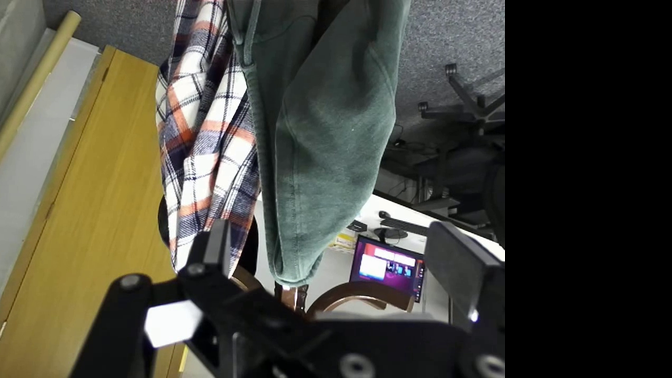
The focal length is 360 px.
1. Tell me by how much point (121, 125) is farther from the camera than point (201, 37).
about 1917mm
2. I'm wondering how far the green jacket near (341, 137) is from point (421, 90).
about 2228mm
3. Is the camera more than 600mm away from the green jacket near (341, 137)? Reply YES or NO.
NO
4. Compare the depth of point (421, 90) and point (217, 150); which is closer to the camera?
point (217, 150)
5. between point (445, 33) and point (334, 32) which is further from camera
point (445, 33)
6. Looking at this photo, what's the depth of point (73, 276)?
about 2082mm
